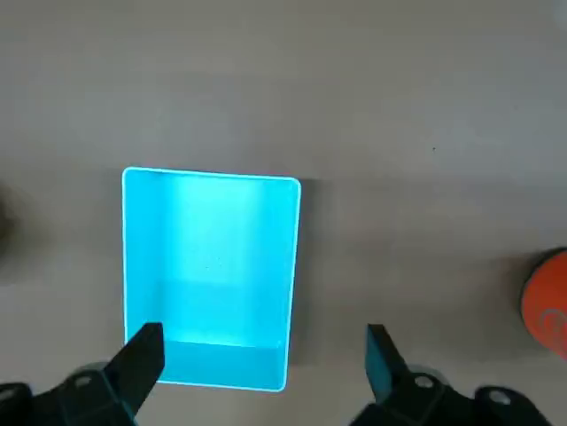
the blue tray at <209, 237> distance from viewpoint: 0.574 m
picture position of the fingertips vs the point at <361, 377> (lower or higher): Higher
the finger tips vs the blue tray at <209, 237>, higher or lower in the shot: Lower
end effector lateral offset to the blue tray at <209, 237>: Left: 0.125 m
